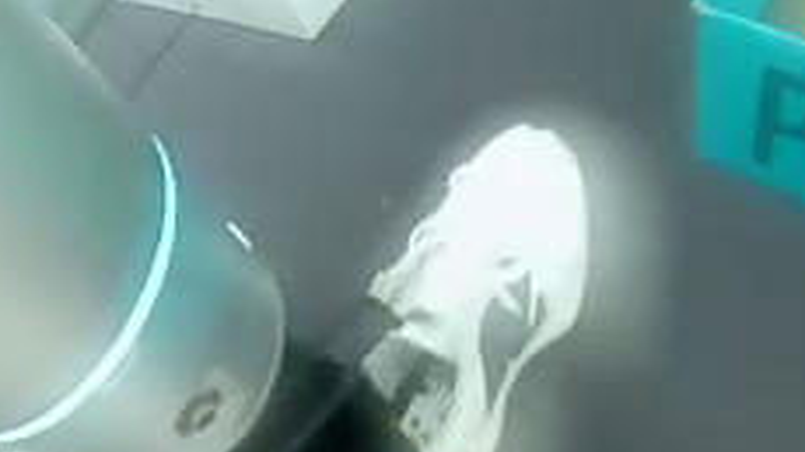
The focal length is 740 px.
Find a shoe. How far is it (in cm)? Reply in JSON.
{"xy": [484, 282], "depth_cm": 45.2}
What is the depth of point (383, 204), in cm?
59.3
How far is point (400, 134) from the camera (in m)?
0.62
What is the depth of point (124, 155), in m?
0.15
